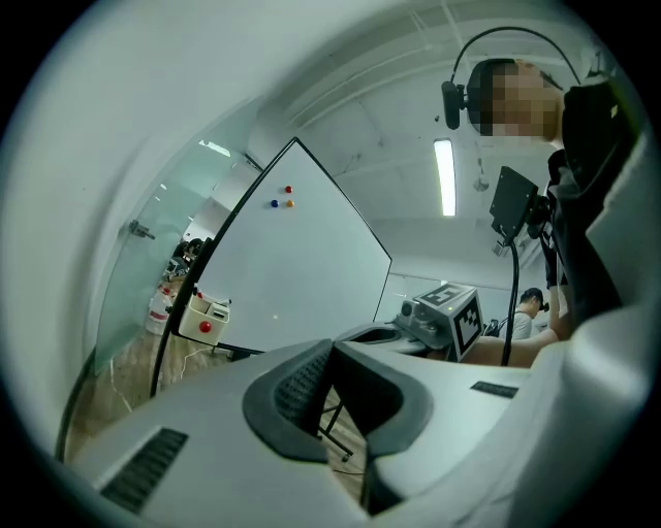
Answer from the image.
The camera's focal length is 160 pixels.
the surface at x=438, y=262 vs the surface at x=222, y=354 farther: The surface at x=438, y=262
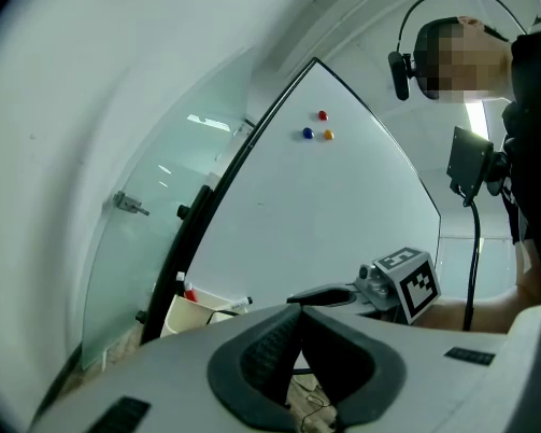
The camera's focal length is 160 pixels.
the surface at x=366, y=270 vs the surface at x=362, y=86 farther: The surface at x=362, y=86
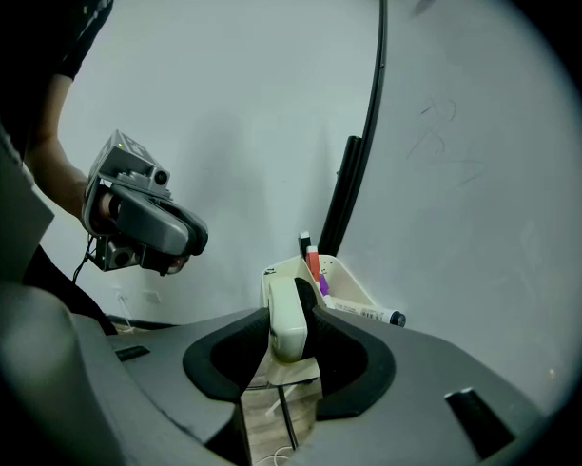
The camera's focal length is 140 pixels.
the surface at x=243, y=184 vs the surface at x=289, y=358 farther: The surface at x=243, y=184
